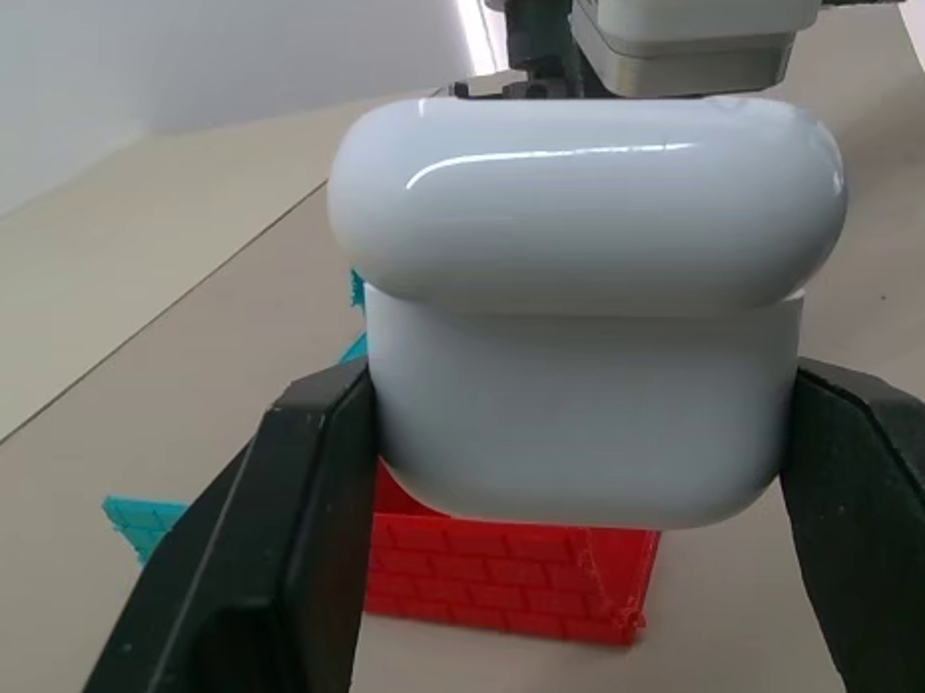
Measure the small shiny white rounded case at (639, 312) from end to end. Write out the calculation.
Actual span: about 4.7 cm
Edge pixels: (368, 314), (801, 311)
Span in the image = sqrt((801 - 368)^2 + (314 - 311)^2) = 433 px
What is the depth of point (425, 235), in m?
0.07
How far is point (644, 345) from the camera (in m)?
0.09
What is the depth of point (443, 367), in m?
0.09
